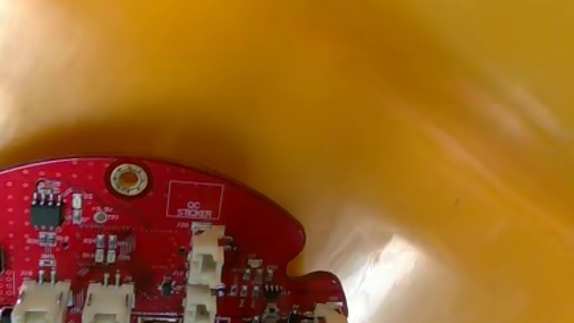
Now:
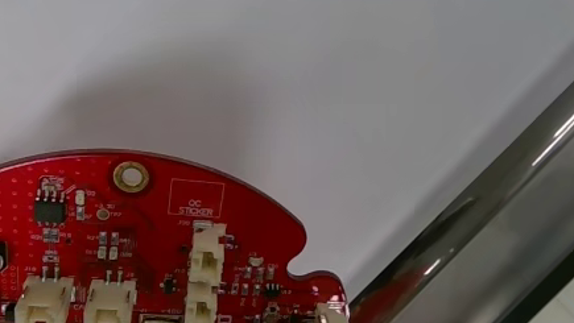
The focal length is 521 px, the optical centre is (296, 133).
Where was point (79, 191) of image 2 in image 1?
moved
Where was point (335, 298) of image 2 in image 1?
moved
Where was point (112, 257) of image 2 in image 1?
moved
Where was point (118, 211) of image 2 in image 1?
moved
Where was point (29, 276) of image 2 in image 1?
moved
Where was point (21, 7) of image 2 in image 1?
out of view
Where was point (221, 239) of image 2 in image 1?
moved
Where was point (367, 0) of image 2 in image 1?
out of view
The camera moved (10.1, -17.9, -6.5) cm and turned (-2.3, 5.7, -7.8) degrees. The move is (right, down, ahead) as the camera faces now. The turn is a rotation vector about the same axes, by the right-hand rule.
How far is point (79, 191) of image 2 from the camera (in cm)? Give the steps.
Match in image 1: it moved, so can't triangulate
Depth ≈ 9.4 cm
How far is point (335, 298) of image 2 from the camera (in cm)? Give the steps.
Match in image 1: it moved, so can't triangulate
Depth ≈ 11.1 cm
